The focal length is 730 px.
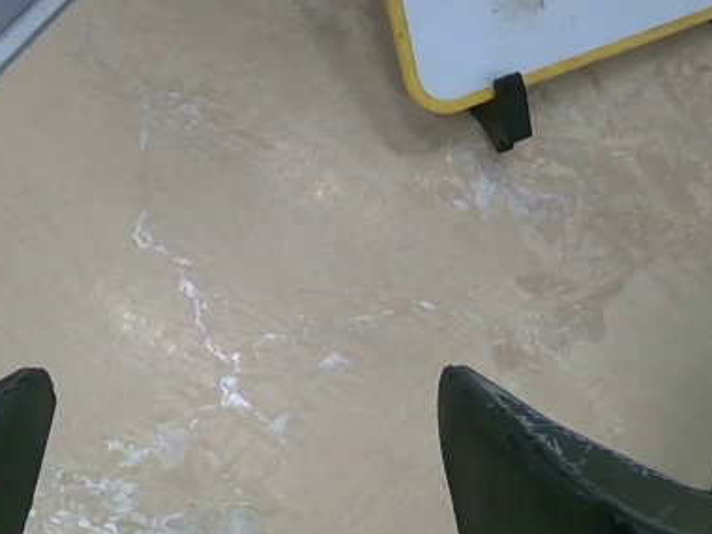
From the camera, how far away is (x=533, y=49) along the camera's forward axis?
34.4 cm

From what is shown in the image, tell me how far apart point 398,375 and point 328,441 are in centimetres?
4.4

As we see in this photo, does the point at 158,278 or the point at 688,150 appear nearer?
the point at 158,278

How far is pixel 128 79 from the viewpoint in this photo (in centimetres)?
35.3

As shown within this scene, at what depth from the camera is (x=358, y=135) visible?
36.3 centimetres

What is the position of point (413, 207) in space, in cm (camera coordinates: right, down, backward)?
(2.7, -2.9, -35.9)

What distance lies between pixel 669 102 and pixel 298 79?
0.192 meters

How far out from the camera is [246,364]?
33.2 centimetres

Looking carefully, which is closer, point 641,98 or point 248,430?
point 248,430

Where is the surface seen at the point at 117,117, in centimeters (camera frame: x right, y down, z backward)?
(-11.8, -7.4, -34.8)

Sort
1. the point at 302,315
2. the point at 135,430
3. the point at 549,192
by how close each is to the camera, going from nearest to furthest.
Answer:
the point at 135,430 < the point at 302,315 < the point at 549,192

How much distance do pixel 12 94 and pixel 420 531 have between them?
0.927 feet

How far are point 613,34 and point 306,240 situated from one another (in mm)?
176

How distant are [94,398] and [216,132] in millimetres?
139

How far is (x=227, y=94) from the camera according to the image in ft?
1.175

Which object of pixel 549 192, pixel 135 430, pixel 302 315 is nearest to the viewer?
pixel 135 430

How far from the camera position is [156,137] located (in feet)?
1.143

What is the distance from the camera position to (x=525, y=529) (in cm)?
10.0

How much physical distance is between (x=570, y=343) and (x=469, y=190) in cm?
8.7

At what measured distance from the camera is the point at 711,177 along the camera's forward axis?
384 mm

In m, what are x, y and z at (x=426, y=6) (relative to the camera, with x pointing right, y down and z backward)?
(0.030, -0.113, -0.319)

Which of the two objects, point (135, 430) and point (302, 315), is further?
point (302, 315)

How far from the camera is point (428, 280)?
13.85 inches
